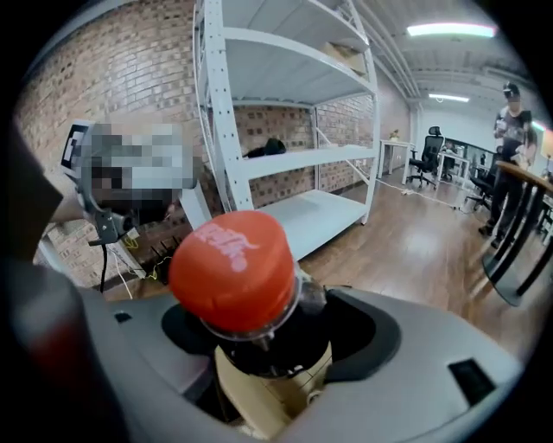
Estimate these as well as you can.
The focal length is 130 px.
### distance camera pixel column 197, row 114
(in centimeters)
Maybe 64 cm.

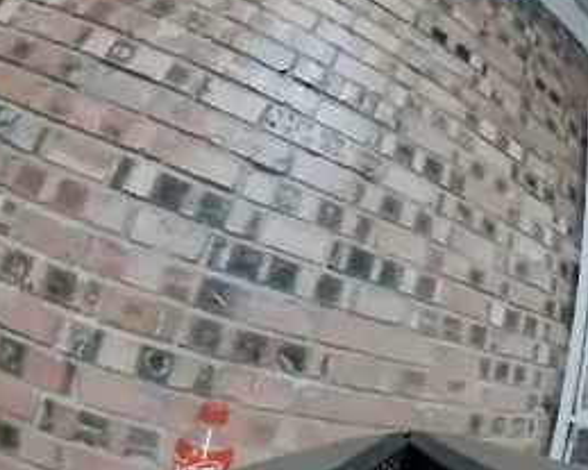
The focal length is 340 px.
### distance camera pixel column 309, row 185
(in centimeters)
Maybe 61 cm.

